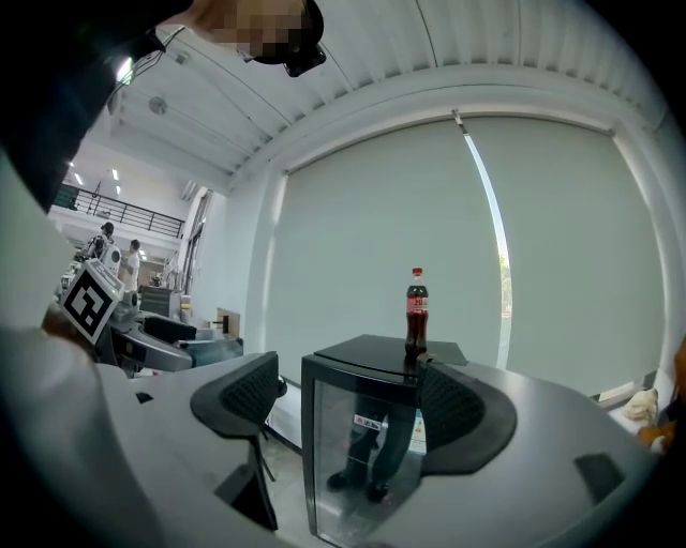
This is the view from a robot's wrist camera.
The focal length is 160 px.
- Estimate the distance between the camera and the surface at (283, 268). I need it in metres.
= 1.335
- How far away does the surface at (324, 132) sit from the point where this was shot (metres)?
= 1.136
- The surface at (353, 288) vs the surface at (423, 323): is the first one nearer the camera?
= no
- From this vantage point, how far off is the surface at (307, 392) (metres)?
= 0.330
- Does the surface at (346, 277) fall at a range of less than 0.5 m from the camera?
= no
